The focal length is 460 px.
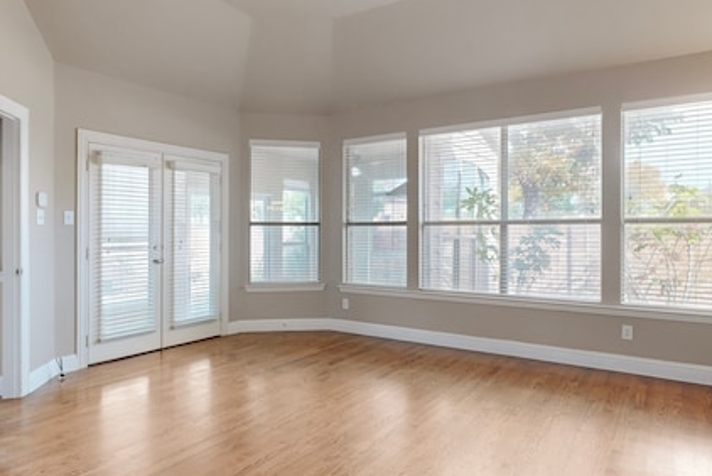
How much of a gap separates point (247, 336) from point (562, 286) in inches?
145

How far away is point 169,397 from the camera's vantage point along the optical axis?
3.81 meters

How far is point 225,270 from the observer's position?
19.3 ft

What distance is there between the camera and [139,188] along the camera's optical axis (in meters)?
5.11

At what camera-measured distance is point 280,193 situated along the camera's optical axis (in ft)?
19.9

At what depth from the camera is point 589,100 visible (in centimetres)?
423

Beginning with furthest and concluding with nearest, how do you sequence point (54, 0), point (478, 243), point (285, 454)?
1. point (478, 243)
2. point (54, 0)
3. point (285, 454)

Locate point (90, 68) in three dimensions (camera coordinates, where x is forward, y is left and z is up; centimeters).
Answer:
(469, 251, 162)

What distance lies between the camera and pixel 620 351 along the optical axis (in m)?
4.08

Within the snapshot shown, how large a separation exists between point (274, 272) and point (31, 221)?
262 centimetres

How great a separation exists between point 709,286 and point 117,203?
5.61 metres

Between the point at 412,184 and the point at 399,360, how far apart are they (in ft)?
6.64

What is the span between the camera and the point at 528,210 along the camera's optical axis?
4.65 metres

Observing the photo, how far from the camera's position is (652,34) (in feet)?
12.1

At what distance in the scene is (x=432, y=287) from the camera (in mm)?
5353

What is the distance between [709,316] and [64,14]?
5977 millimetres

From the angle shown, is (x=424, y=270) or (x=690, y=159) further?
(x=424, y=270)

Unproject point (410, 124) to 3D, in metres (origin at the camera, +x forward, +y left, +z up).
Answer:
(5.43, -0.67, 1.35)

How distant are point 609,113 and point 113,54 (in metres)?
4.72

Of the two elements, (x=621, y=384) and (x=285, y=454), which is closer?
(x=285, y=454)

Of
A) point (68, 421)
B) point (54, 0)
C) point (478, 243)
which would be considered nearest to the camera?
point (68, 421)

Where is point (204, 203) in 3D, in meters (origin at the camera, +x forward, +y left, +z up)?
(5.69, 1.75, 0.41)

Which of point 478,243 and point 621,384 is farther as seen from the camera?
point 478,243
